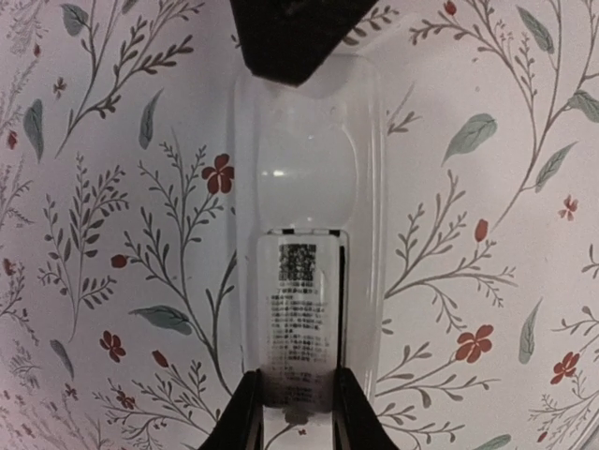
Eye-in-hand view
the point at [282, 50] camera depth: 61 mm
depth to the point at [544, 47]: 91 mm
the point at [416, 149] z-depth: 105 mm
